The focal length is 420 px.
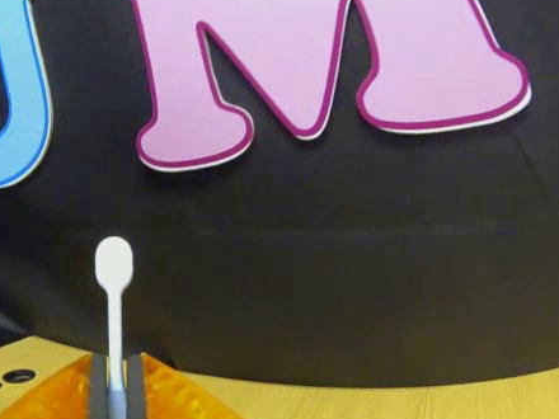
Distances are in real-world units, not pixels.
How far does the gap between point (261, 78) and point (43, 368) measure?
561 millimetres

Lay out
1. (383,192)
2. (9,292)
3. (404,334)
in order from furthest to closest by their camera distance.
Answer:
(9,292) > (404,334) > (383,192)

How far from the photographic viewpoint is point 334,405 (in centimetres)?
40.7

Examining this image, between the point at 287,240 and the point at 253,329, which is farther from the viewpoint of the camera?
the point at 253,329

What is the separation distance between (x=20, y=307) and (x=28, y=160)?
1.052ft

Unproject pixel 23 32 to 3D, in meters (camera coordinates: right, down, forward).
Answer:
(-0.279, -0.238, 0.365)

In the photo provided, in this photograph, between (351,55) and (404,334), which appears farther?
(404,334)

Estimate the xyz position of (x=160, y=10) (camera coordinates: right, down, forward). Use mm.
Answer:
(-95, -207, 326)

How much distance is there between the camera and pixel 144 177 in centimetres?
38.8

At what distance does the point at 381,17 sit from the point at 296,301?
288 mm

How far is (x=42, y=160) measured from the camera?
415 mm

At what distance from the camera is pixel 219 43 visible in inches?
12.75

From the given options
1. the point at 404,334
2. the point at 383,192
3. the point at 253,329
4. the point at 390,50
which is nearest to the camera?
the point at 390,50

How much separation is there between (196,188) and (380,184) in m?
0.167

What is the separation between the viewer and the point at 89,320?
1.731 ft

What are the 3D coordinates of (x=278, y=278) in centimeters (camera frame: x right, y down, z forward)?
(0.2, 7.3, 38.7)

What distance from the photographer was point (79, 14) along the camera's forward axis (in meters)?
0.345

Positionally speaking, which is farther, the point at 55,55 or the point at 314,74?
the point at 55,55

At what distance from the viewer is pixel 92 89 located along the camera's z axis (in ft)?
1.212

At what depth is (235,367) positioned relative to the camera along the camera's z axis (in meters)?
0.460

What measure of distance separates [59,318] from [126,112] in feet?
1.293

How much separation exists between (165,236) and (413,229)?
9.48 inches

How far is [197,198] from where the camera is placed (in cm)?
38.0
